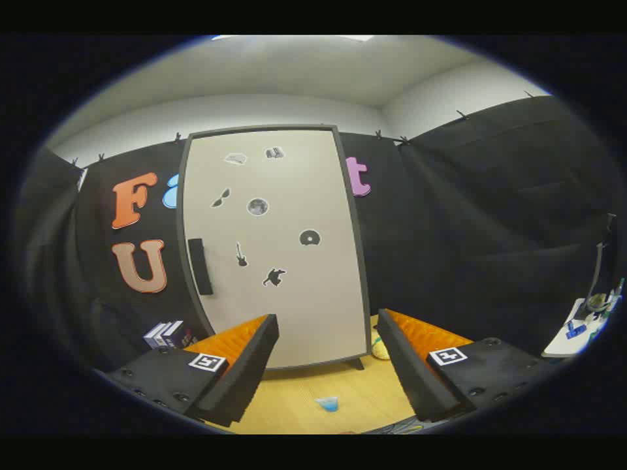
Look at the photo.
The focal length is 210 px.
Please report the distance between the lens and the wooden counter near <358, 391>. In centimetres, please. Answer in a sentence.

The photo places the wooden counter near <358, 391> at a depth of 42.5 cm.

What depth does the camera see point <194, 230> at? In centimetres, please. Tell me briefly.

Point <194, 230> is at a depth of 40.9 cm.

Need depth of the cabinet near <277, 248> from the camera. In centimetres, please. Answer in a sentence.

From the lens, the cabinet near <277, 248> is about 43.8 cm away.

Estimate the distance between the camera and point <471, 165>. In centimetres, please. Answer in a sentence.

From the viewpoint of this photo, point <471, 165> is 82.4 cm away.

